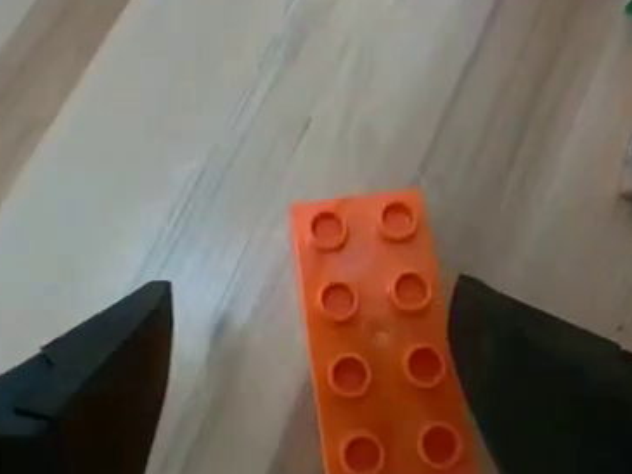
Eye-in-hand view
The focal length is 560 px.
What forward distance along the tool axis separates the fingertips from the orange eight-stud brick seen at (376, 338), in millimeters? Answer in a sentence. The approach-axis offset between the TCP and the orange eight-stud brick seen at (376, 338) is 8 millimeters.
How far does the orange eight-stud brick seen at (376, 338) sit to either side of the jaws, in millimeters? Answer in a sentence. The horizontal offset in the image from the tool tip to the orange eight-stud brick seen at (376, 338) is 16 millimeters right.
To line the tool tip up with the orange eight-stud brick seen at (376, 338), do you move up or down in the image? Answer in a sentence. In the wrist camera frame, the gripper points at the orange eight-stud brick seen at (376, 338) by going down.
